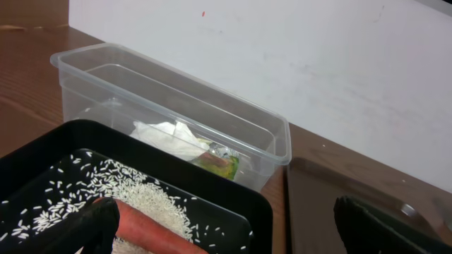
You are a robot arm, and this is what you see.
Measured from the camera, the carrot seen at column 140, row 230 is 0.21 m away.
The white tissue seen at column 171, row 137 is located 0.22 m from the end effector's fingertips.
Measured sideways from the fingers, the position of the carrot seen at column 140, row 230 is 0.08 m left.
